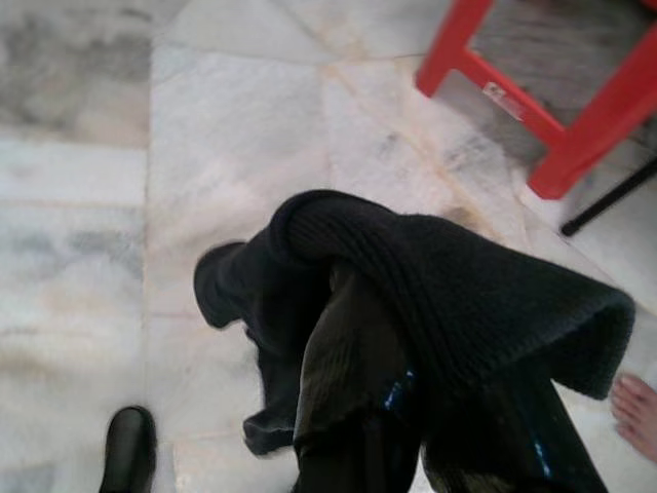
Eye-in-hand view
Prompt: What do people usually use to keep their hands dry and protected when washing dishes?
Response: Rubber gloves

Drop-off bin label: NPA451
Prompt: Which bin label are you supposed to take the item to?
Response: The item should go to the bin labelled NPA451.

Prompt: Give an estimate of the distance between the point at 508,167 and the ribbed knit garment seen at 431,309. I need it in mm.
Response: 750 mm

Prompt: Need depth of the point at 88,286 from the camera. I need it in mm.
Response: 658 mm

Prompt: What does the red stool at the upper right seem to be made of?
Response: It seems to be made of plastic.

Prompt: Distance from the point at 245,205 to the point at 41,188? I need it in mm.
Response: 352 mm

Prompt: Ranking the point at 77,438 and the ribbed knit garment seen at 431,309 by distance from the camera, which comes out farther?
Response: The point at 77,438

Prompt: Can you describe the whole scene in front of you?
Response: A dark knit cloth is held up by a black gripper above a pale, marble-like tiled floor. The legs of a red stool and a thin black rod are at the upper right. Part of a bare foot shows at the right edge, and a rounded black object pokes in at the lower left.

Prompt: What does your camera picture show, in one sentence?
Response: It shows a black gripper holding a dark knitted piece of fabric over a light stone-like floor, with part of a red stool nearby.

